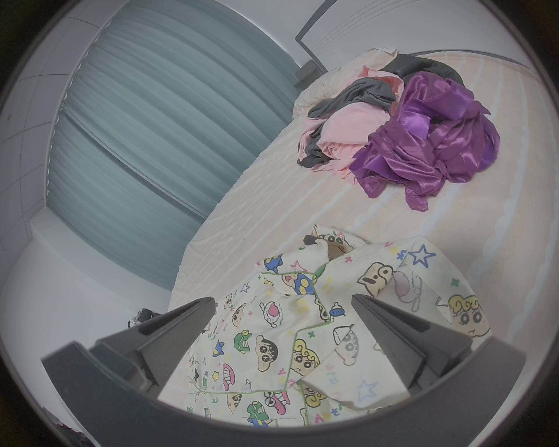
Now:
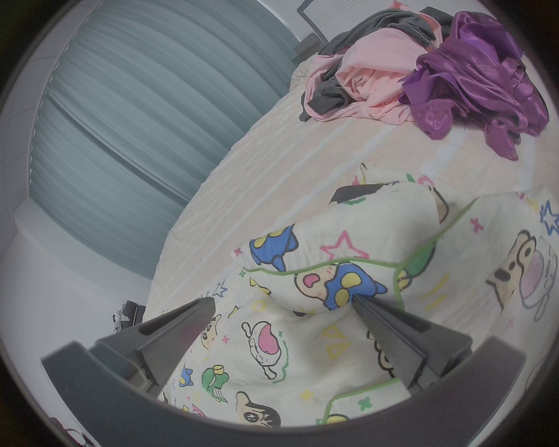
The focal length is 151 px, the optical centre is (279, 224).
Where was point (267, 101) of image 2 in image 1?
[272, 126]
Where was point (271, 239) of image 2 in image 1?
[273, 259]
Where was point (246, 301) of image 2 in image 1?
[261, 291]
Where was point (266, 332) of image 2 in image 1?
[272, 306]
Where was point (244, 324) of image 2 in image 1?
[260, 303]
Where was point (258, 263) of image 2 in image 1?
[267, 269]
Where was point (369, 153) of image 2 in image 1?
[332, 206]
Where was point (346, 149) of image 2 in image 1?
[321, 201]
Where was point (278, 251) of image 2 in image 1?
[275, 265]
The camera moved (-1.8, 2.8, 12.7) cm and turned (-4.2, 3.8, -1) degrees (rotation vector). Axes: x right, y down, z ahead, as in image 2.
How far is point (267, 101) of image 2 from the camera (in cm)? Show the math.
In image 1: (272, 126)
Lens distortion: too large to triangulate
Depth ≈ 101.1 cm
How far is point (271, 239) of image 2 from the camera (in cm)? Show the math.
In image 1: (273, 259)
Lens distortion: small
Without the rotation = (273, 259) rotated by (4.2, -3.8, 1) degrees = (263, 247)
Shift in x = 263 − 271 = -8 px, too small to triangulate
Depth ≈ 9.2 cm
